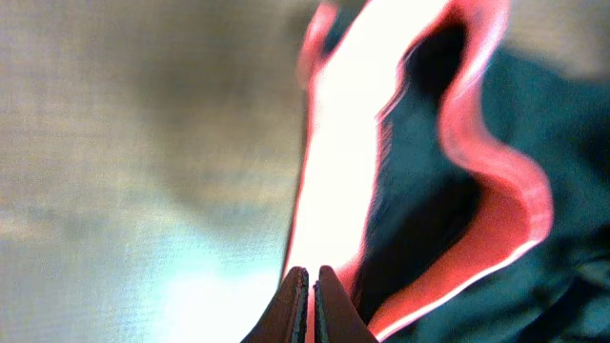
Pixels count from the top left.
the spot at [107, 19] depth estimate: 6.1 inches
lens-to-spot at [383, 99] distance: 7.8 inches
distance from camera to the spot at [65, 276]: 6.2 inches
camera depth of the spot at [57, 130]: 6.0 inches
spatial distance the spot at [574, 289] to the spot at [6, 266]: 14.6 inches
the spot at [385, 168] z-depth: 7.9 inches
